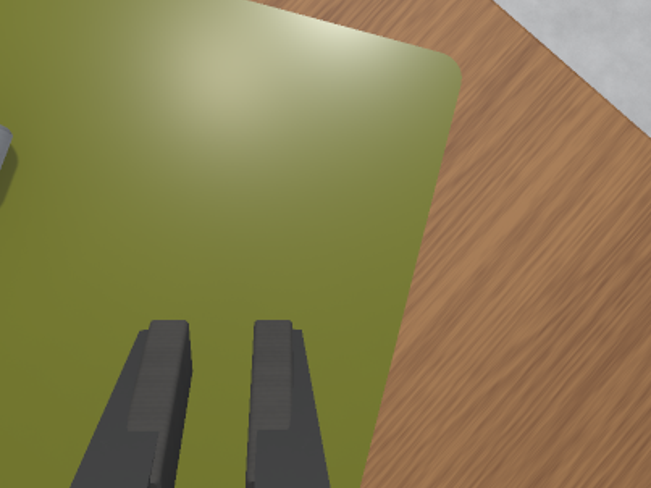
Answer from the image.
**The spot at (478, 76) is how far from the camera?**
10.5 inches from the camera.

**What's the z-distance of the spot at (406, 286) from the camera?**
That's 10.1 inches.

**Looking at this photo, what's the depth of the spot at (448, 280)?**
Roughly 10.2 inches.

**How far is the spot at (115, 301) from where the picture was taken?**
It's 9.9 inches away.

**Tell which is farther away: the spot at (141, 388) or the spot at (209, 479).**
The spot at (209, 479) sits farther back.

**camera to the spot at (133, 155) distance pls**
Its depth is about 10.1 inches.

